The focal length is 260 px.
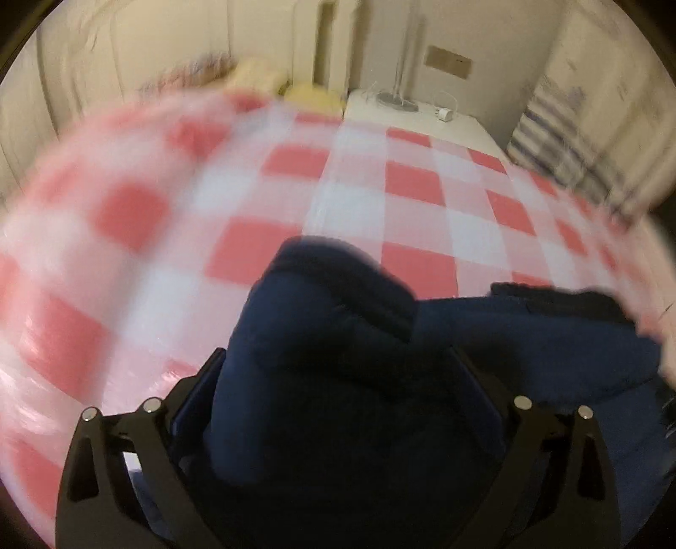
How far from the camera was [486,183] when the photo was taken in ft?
0.820

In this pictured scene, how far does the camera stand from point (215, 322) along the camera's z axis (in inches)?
5.64

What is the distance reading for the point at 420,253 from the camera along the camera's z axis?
0.182 m

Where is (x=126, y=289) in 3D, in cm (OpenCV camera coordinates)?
(-14.7, 0.5, 14.0)

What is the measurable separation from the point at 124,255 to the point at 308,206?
5.86 inches

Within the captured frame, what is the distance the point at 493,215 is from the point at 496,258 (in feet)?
0.195

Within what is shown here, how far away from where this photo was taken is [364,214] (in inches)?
7.80

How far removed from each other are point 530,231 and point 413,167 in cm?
14.3

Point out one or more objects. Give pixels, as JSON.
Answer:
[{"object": "jacket", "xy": [321, 338]}]

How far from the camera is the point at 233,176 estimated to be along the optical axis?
212mm

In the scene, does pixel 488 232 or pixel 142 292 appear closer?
pixel 142 292

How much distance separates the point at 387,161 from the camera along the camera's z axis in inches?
9.59

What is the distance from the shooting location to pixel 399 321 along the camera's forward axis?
10.8 cm

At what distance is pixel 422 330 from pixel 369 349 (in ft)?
0.080

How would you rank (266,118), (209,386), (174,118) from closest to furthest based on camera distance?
1. (209,386)
2. (174,118)
3. (266,118)

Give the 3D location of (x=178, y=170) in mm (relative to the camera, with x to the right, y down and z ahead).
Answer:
(-145, -102, 193)

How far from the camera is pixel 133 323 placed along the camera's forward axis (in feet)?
0.438

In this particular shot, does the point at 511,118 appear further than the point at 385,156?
Yes
